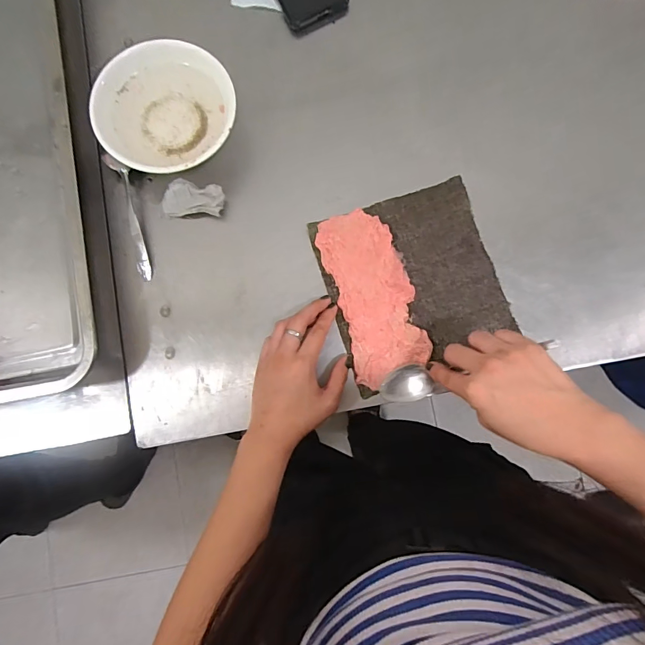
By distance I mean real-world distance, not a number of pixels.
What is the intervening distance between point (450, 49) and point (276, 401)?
1.482 ft

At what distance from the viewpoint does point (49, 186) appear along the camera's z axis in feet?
1.441

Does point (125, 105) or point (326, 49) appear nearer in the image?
point (125, 105)

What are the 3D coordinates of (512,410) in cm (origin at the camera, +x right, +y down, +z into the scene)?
(14.2, 6.6, 29.6)

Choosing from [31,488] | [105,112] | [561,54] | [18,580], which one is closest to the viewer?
[105,112]

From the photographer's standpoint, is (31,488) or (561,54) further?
(31,488)

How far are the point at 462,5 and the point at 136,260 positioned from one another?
486mm

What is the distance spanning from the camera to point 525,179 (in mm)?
443

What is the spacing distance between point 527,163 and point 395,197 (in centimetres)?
15.3

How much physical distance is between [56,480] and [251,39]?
0.868 metres

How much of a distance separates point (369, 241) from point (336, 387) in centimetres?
16.1

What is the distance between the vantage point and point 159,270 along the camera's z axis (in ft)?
1.420

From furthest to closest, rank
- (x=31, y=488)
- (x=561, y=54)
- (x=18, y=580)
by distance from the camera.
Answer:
1. (x=18, y=580)
2. (x=31, y=488)
3. (x=561, y=54)

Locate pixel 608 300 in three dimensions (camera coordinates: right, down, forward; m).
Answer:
(0.310, -0.024, 0.431)

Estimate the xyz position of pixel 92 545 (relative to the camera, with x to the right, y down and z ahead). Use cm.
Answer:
(-70.8, 68.7, 122.1)

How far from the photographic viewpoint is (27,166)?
0.447 meters

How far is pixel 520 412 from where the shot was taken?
11.59 inches

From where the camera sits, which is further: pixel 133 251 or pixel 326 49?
pixel 326 49

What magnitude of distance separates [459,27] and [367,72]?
0.401 ft

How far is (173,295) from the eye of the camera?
1.417 feet

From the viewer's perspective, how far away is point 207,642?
0.752 feet

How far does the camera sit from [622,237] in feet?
1.440

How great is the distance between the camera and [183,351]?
423 millimetres
